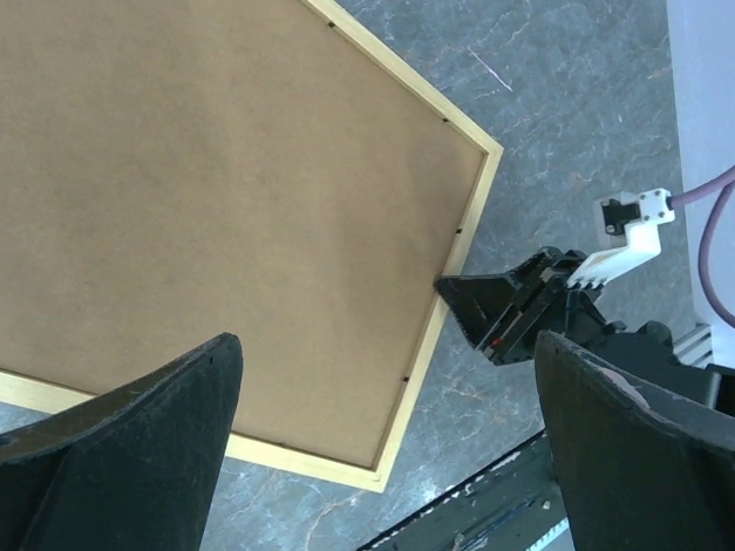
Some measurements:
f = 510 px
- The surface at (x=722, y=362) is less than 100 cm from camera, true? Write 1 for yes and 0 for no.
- 1
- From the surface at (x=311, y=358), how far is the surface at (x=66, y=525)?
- ~33.1 cm
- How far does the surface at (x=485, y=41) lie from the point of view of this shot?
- ~49.2 cm
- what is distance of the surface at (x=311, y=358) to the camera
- ~40.0 cm
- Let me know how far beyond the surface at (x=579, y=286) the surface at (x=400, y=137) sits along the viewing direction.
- ~8.1 cm
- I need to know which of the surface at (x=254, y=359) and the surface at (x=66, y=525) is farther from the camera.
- The surface at (x=254, y=359)
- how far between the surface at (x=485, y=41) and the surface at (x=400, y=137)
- ~15.0 cm
